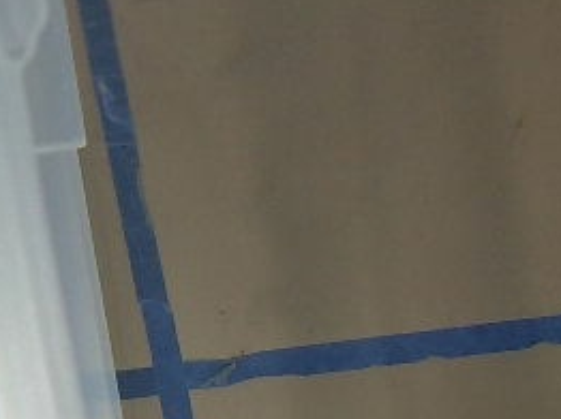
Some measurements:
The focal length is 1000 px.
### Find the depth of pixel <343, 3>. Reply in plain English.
Along the camera's viewing axis, pixel <343, 3> is 31.2 centimetres out.

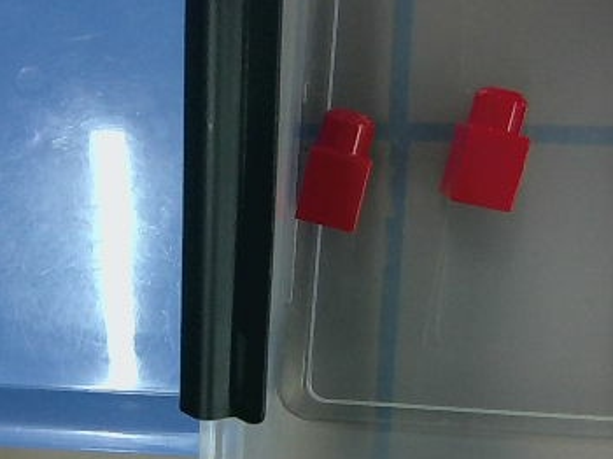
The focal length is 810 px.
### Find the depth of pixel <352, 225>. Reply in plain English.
Along the camera's viewing axis, pixel <352, 225> is 38.8 centimetres out.

